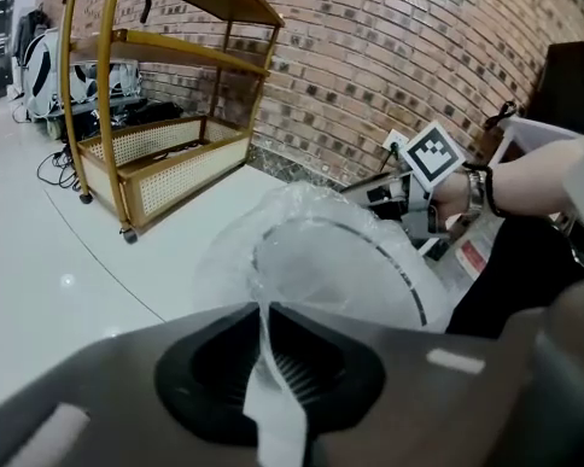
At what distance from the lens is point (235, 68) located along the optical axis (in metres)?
0.480

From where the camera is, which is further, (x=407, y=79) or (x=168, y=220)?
(x=407, y=79)

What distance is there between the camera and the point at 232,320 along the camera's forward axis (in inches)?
3.24

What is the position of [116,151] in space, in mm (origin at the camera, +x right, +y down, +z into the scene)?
(-571, -266, 395)

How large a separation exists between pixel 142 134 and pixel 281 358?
0.775m

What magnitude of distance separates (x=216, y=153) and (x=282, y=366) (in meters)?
0.636

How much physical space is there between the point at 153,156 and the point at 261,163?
20.14 inches

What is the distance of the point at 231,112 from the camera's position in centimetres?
76.2

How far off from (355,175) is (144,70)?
1429mm

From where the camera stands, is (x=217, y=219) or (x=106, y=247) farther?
(x=217, y=219)

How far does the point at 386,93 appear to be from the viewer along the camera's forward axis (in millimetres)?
588

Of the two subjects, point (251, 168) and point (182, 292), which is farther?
point (251, 168)

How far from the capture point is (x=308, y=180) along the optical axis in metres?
0.878

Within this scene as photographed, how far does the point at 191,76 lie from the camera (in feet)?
2.184

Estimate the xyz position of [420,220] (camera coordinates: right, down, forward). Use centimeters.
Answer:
(19.2, -1.6, 25.2)

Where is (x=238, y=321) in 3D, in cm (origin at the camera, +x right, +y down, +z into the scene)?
(-2.5, 4.4, 8.3)

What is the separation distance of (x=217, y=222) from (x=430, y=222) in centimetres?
53.0

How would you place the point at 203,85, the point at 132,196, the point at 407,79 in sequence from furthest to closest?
the point at 203,85 > the point at 407,79 > the point at 132,196

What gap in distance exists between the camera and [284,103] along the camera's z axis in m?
0.697

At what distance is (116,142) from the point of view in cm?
37.9

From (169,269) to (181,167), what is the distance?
27.7 cm

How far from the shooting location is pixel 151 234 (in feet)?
1.335

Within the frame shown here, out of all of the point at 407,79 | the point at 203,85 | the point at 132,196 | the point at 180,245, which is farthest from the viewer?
the point at 203,85
